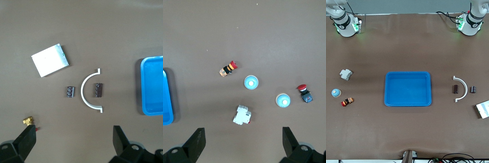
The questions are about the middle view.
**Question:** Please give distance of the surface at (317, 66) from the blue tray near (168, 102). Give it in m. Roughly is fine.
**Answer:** Roughly 0.68 metres

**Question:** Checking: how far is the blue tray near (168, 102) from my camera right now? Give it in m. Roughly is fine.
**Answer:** Roughly 0.60 metres

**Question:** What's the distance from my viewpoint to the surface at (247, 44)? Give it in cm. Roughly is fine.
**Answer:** Roughly 58 centimetres

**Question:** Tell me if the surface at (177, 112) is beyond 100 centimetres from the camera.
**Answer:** No

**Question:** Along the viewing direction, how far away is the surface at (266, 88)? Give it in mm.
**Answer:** Roughly 596 millimetres

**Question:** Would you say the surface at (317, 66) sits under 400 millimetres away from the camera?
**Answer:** No

